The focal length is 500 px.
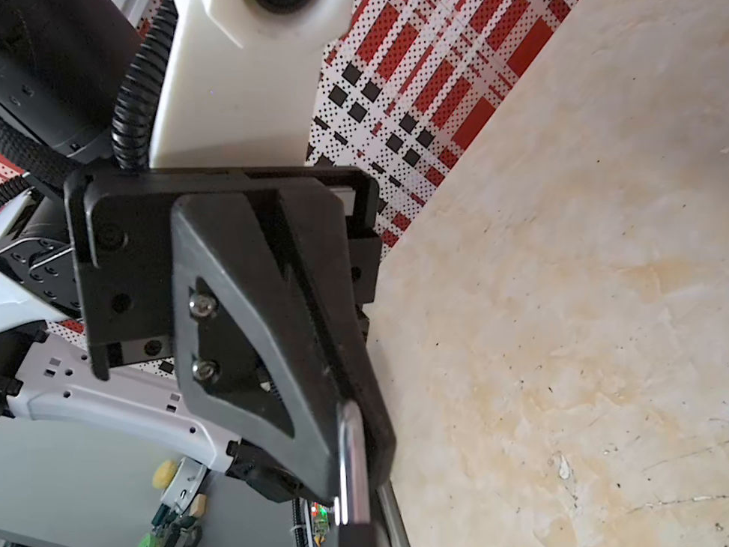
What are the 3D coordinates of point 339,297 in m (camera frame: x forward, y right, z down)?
(0.131, -0.006, 0.006)

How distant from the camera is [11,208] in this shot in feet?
1.000

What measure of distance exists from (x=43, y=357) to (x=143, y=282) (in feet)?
1.159

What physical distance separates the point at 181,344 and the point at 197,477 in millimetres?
811

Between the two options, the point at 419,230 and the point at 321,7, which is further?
the point at 419,230

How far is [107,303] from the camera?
0.147 m

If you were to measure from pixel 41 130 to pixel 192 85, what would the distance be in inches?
3.61

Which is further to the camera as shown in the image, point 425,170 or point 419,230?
point 425,170

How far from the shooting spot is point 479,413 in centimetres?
45.0

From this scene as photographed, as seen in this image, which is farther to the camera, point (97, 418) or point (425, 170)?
point (425, 170)

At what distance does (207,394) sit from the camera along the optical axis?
0.147m

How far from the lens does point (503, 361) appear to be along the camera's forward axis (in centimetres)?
45.8

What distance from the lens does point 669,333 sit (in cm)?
35.2

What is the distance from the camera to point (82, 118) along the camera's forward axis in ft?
0.618

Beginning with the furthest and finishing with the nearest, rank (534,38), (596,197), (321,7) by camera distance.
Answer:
(534,38) > (596,197) > (321,7)

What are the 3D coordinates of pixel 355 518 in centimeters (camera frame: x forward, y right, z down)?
(9.0, -0.2, 4.2)

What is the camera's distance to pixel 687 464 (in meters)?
0.302

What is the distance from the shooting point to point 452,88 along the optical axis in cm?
71.7

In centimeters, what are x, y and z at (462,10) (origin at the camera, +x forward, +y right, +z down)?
(68.0, 12.6, -31.5)

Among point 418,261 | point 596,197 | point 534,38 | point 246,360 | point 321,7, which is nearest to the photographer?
point 321,7

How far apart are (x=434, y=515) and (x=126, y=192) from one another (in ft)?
1.294

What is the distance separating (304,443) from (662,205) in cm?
39.1

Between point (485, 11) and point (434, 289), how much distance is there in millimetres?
356
